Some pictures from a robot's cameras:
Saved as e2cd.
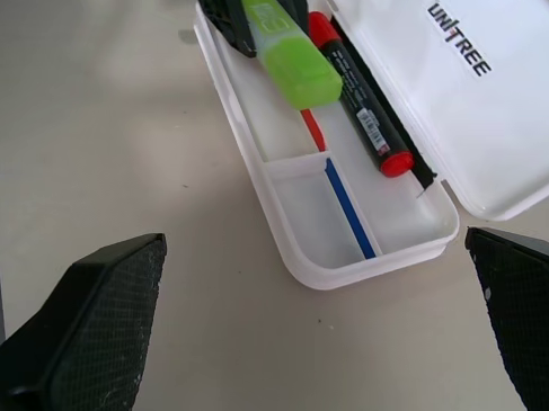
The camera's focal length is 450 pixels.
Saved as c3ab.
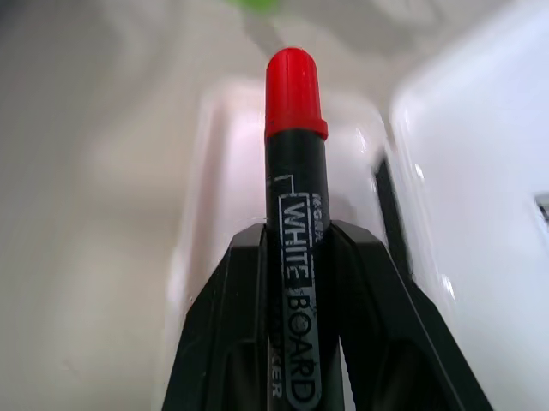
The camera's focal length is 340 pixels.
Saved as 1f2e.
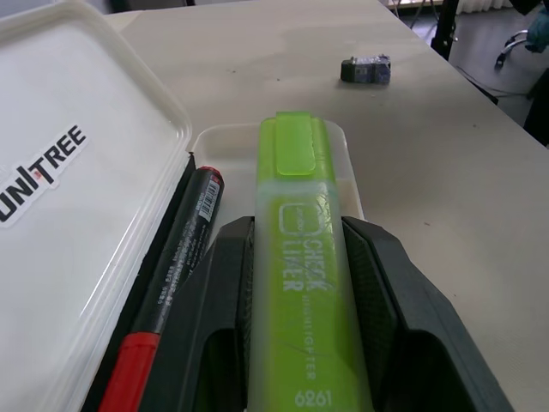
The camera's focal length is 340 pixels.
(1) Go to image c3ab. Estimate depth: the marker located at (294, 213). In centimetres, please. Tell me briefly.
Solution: Looking through the camera, the marker located at (294, 213) is about 8.7 centimetres away.
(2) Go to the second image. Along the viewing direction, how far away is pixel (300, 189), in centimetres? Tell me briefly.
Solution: From the lens, pixel (300, 189) is about 8.8 centimetres away.
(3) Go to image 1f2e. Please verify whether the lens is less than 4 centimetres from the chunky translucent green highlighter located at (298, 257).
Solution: no
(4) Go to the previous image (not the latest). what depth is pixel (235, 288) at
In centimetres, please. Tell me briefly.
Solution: The distance between the lens and pixel (235, 288) is 6.7 centimetres.
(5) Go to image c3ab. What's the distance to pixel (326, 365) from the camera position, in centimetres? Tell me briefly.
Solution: Seen from the camera, pixel (326, 365) lies at a depth of 7.8 centimetres.
